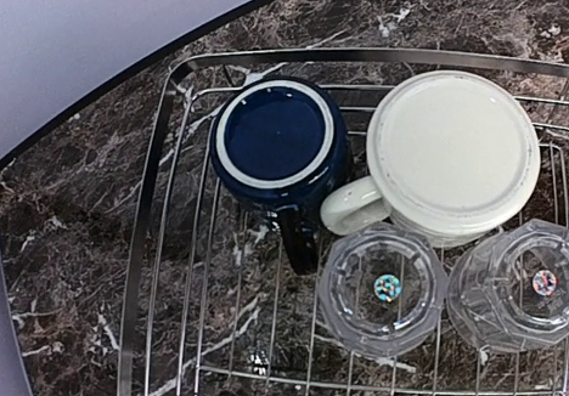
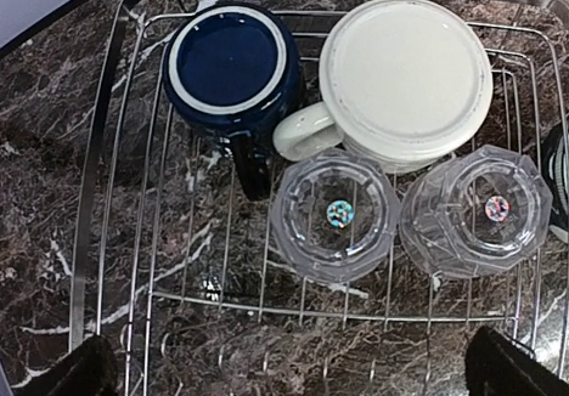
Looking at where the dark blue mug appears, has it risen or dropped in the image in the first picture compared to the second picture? dropped
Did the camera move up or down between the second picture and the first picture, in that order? up
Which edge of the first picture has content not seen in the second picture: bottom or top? top
